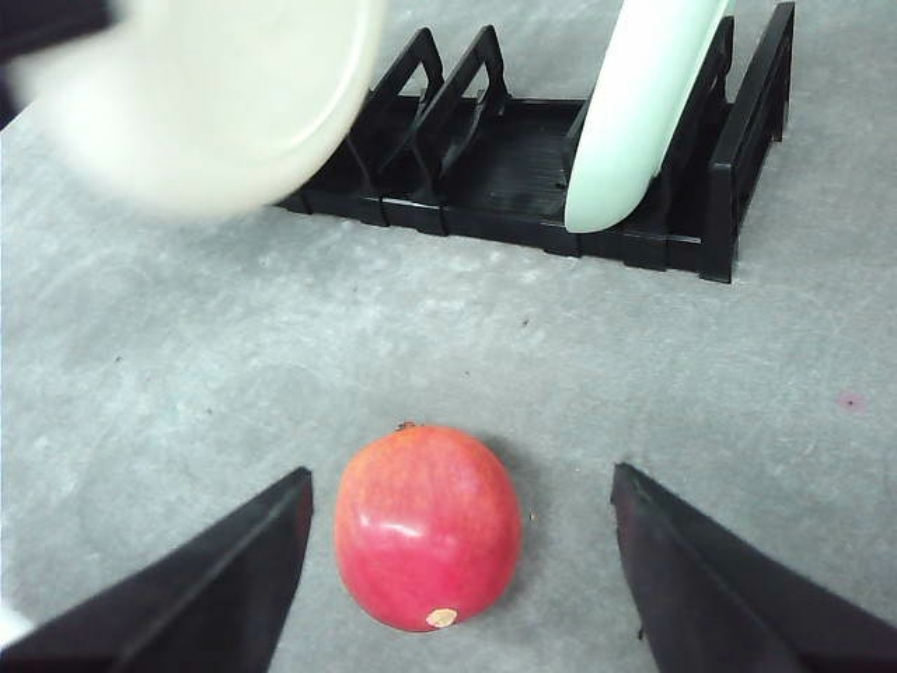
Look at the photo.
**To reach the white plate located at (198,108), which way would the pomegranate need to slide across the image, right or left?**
Left.

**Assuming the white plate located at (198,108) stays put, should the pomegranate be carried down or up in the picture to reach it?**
Up.

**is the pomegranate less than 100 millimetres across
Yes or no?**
Yes.

